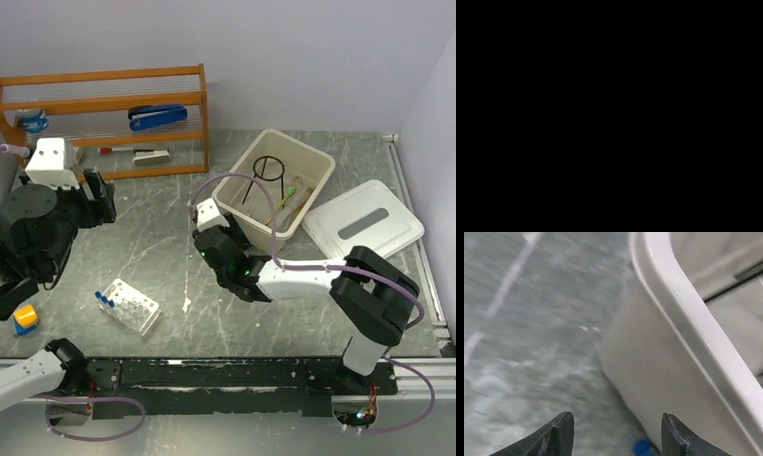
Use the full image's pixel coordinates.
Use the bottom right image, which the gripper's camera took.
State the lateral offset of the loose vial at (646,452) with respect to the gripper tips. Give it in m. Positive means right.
+0.020

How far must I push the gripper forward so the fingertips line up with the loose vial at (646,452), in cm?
3.1

